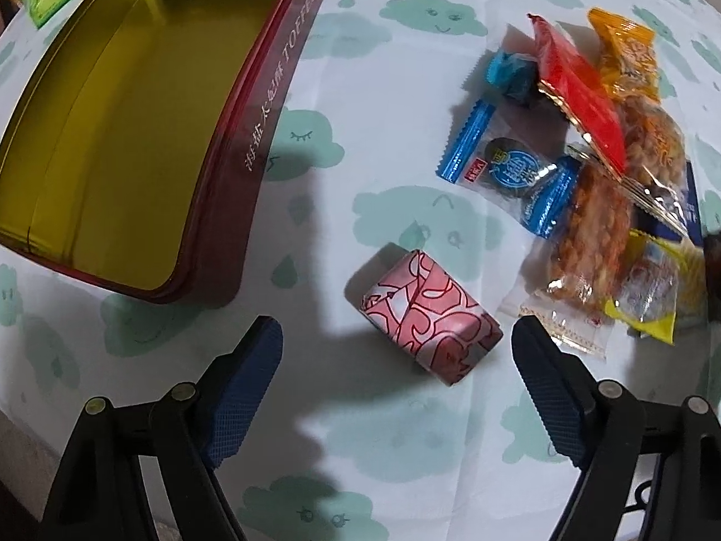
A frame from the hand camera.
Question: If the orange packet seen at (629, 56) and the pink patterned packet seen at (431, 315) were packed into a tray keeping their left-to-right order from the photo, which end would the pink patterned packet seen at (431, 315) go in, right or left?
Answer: left

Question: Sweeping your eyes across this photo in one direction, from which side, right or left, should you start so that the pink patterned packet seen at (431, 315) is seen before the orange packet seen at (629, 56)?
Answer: left

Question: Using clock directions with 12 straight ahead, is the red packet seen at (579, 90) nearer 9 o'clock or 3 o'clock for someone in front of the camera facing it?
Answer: 9 o'clock

